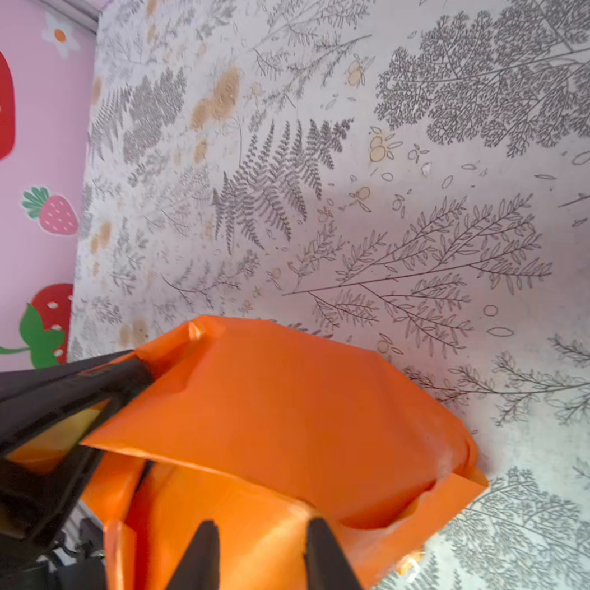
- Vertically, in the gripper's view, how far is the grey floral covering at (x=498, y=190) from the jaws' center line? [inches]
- up: 2.4 in
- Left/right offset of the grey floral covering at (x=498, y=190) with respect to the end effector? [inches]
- right: 4.9 in
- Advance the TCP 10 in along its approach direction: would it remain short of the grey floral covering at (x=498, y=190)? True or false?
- false
